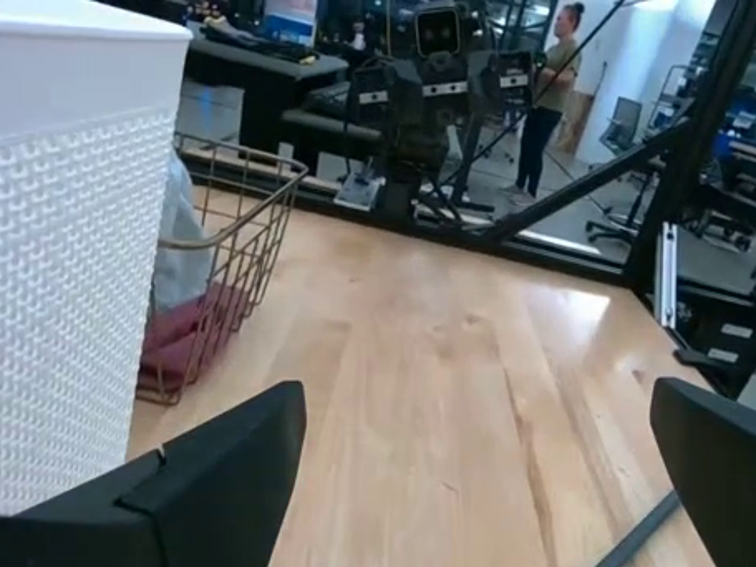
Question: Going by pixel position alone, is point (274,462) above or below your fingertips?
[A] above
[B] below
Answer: [B] below

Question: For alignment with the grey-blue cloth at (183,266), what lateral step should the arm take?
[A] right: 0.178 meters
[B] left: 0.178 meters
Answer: [B] left: 0.178 meters

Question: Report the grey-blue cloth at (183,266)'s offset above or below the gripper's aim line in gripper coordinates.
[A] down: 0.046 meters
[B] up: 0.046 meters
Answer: [A] down: 0.046 meters

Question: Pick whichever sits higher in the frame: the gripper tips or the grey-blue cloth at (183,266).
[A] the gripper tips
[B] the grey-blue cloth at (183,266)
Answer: [B] the grey-blue cloth at (183,266)

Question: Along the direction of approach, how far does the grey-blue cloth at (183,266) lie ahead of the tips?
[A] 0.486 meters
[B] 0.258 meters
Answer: [B] 0.258 meters

